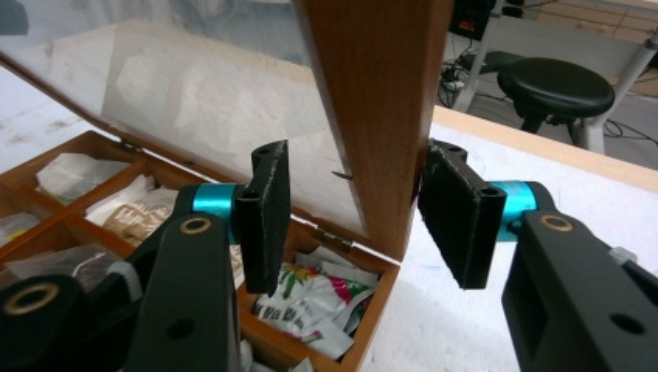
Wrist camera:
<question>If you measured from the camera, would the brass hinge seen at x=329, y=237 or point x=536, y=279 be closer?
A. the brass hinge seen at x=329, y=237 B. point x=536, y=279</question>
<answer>B.</answer>
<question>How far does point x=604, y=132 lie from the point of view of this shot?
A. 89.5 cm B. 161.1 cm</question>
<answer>B.</answer>
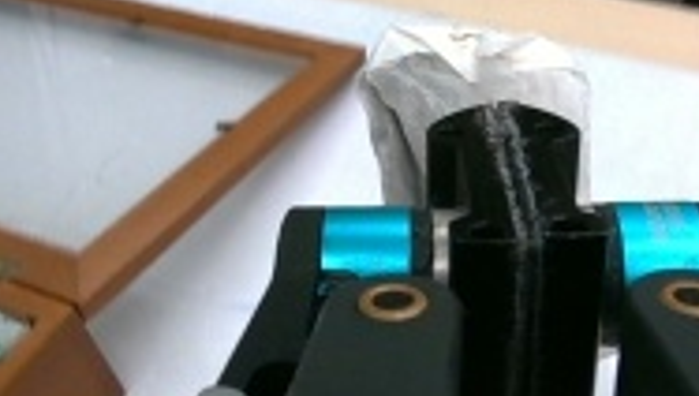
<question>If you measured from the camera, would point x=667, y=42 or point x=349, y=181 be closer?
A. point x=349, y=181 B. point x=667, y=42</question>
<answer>A.</answer>
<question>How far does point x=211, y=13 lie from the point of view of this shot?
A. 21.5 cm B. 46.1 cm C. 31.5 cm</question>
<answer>B.</answer>
